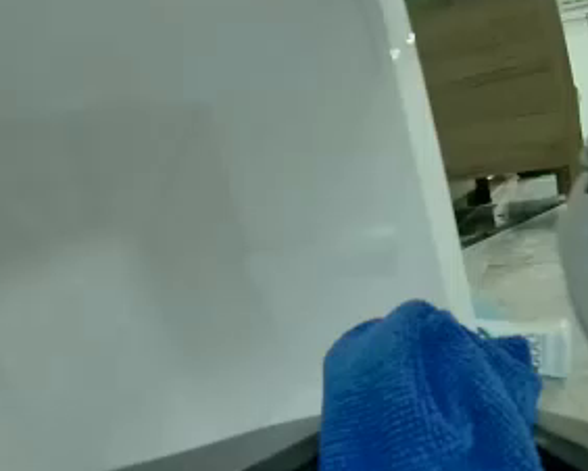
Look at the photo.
Input: how far the point at [553, 130] from the point at [415, 192]
Answer in m.
Output: 0.762 m
Input: What's the as-the-crow-flies distance from the point at [211, 349] to the point at [443, 38]? Answer in m.
Output: 0.876 m
Input: Give me the difference in range between the point at [443, 38] and the point at [553, 130], the first being farther. Answer in m.
Output: 0.101 m
Input: Distance of the point at [488, 301] relative to the point at [543, 30]? Answer in m.
Output: 0.682 m
